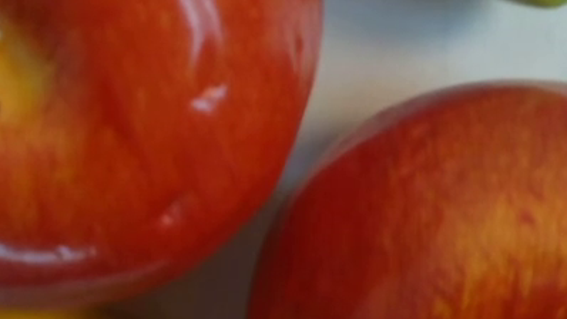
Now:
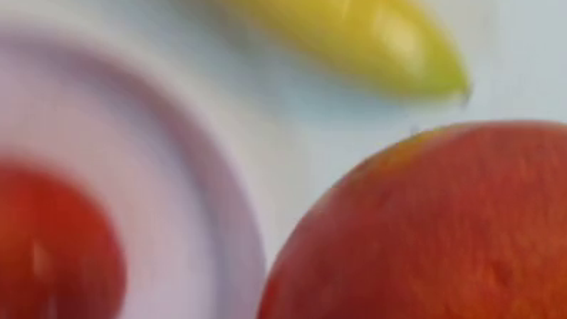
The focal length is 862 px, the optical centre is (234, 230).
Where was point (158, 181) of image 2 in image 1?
out of view
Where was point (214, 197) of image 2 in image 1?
out of view
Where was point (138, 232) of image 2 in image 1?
out of view
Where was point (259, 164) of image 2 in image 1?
out of view
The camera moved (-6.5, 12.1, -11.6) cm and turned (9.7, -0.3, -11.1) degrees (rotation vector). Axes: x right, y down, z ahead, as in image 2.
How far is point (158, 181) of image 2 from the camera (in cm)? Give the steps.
Match in image 1: out of view, so can't triangulate
Depth ~ 29.4 cm
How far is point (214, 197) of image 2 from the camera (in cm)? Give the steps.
Match in image 1: out of view, so can't triangulate
Depth ~ 29.3 cm
